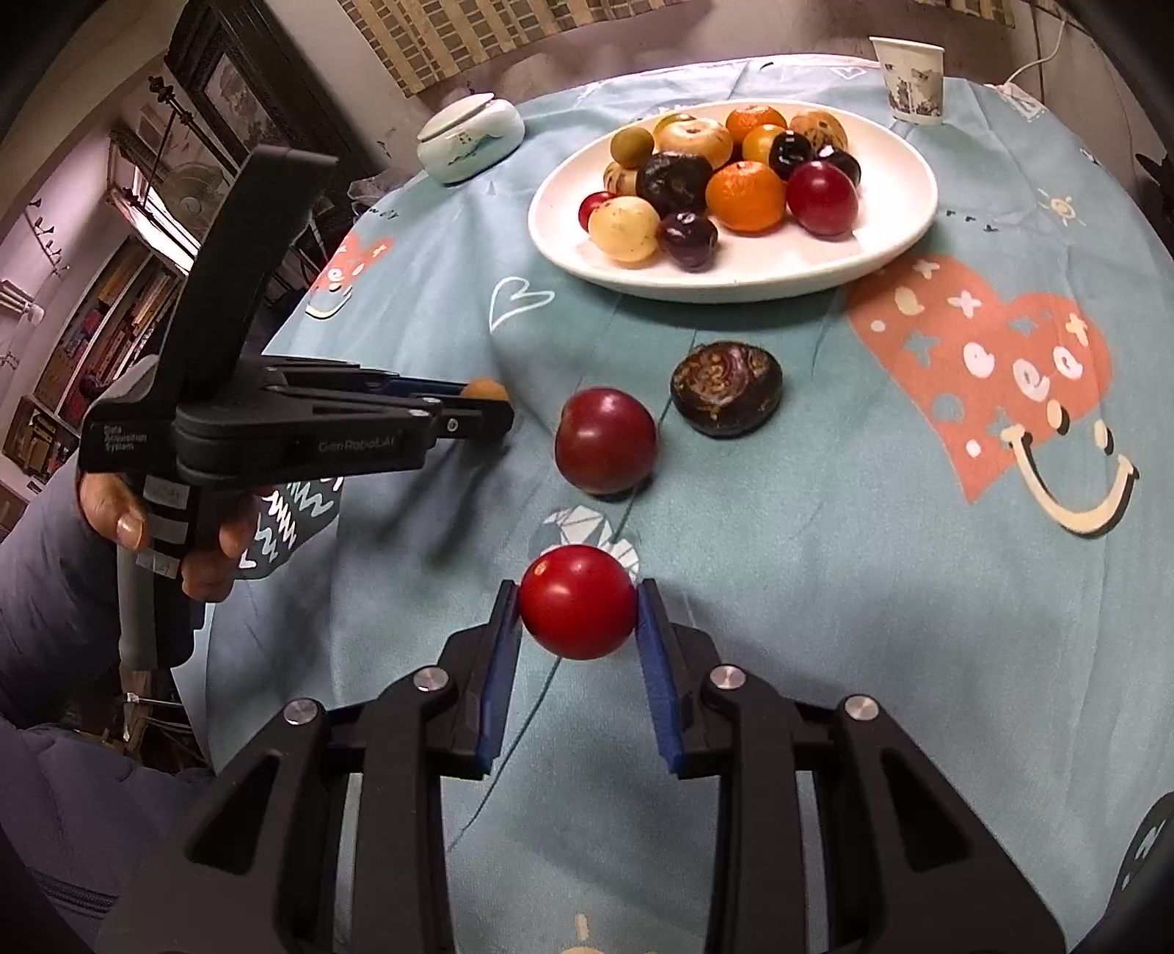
<question>Would it be accurate to say the dark brown fruit at pixel x=727, y=385 is farther from the camera than the red round fruit at pixel x=577, y=597?
Options: no | yes</question>
<answer>yes</answer>
<question>Were the two exactly the same model, which would appear bigger in this gripper's view, the dark brown fruit at pixel x=727, y=385 or the red round fruit at pixel x=577, y=597?
Options: the red round fruit | the dark brown fruit</question>
<answer>the red round fruit</answer>
